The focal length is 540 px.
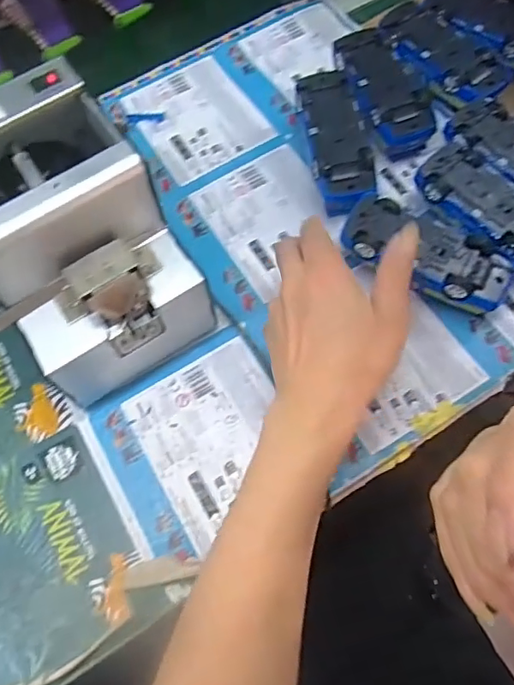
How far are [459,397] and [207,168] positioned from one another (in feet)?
0.993

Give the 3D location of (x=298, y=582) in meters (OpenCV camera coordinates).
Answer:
(0.023, 0.136, 0.312)

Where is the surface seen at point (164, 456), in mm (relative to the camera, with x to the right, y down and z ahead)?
(-69, 85, 401)

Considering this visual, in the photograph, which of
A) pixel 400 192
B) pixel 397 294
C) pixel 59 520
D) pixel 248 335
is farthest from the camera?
pixel 400 192

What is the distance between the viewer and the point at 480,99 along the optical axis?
18.86 inches

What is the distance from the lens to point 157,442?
405 mm

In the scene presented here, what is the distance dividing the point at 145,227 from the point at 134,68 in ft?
0.939

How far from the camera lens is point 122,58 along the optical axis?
560 mm

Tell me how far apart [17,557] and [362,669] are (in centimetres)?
32.6

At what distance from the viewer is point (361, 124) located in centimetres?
46.4

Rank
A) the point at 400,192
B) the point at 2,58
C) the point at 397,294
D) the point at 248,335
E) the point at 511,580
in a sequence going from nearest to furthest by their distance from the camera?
1. the point at 511,580
2. the point at 397,294
3. the point at 248,335
4. the point at 400,192
5. the point at 2,58

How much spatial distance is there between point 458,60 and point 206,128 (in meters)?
0.242

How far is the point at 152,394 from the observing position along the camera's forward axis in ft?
1.380

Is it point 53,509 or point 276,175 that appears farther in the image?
point 276,175

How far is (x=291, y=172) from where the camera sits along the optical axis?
0.500 metres

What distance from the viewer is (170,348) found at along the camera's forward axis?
42.9cm

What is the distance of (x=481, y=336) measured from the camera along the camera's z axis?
0.432 metres

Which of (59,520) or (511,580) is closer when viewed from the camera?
(511,580)

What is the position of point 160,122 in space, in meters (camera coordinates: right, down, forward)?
(-0.097, -0.221, 0.531)

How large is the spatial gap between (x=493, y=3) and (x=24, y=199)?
0.497m

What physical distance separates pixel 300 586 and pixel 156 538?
0.379ft

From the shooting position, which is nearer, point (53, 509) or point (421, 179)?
point (53, 509)

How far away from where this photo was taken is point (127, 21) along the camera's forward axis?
565 mm
